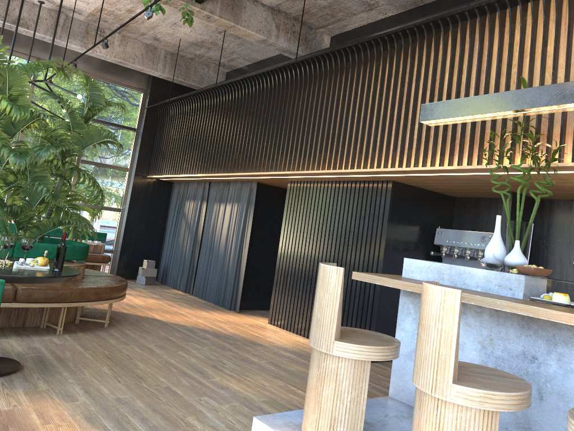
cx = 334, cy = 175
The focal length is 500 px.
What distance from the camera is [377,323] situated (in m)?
5.52

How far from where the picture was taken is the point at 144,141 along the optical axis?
995 cm

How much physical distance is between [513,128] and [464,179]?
98cm

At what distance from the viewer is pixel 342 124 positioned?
19.1 feet

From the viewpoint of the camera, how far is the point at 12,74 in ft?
17.6

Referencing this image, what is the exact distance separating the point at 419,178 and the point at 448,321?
3.12m

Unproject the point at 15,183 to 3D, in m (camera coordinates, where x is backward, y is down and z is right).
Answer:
(-5.61, 0.09, -3.59)

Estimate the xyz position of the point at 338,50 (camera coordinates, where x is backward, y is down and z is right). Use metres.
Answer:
(-5.93, -1.48, 0.05)

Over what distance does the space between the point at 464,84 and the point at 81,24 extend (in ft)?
23.3

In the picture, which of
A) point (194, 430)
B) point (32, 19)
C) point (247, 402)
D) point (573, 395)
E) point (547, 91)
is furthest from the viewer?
point (32, 19)

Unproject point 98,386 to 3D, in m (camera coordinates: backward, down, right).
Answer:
(-3.60, 1.53, -1.71)

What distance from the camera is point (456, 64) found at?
15.6 ft

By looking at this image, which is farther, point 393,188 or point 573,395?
point 393,188

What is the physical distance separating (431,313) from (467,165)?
2.26m

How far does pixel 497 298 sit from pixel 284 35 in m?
5.47

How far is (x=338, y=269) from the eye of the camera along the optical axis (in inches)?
112

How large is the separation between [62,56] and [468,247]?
26.1ft

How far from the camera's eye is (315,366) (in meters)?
2.87

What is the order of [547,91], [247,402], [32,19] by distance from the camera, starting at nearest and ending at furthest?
[547,91]
[247,402]
[32,19]

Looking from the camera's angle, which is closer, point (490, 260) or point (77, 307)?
point (490, 260)

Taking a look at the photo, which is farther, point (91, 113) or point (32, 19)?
point (32, 19)

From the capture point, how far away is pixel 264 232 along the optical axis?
26.7ft

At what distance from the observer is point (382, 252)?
5.62 metres
